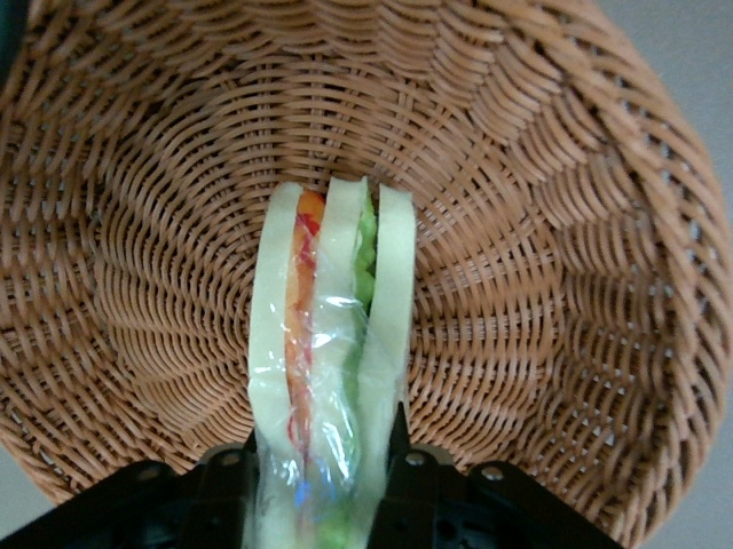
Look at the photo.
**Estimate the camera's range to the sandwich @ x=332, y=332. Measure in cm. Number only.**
12.9

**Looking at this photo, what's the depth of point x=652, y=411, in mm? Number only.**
146

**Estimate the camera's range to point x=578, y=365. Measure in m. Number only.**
0.177

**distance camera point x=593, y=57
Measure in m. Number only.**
0.112

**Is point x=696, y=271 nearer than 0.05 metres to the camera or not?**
No.

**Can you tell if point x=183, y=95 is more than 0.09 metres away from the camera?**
Yes.

